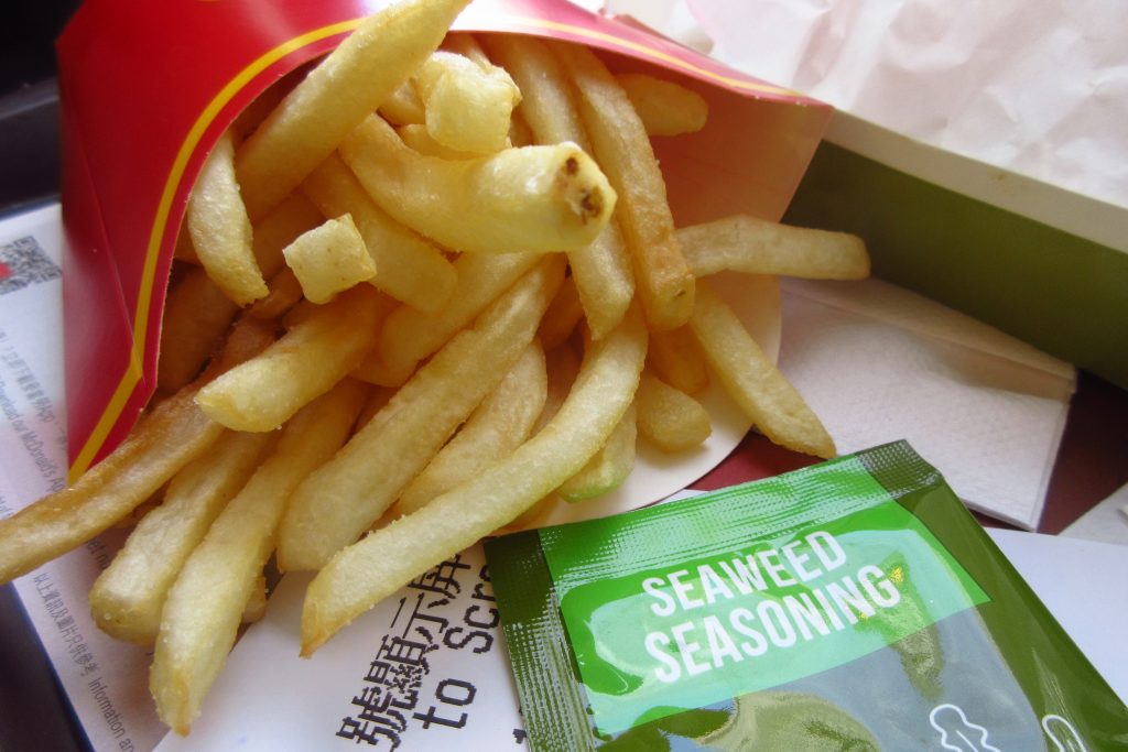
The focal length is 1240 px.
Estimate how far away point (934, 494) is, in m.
0.236
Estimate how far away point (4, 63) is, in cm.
37.2
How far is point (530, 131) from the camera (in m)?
0.239
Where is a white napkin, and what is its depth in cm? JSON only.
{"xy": [929, 388], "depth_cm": 28.0}
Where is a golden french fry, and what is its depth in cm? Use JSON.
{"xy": [480, 494], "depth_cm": 21.1}
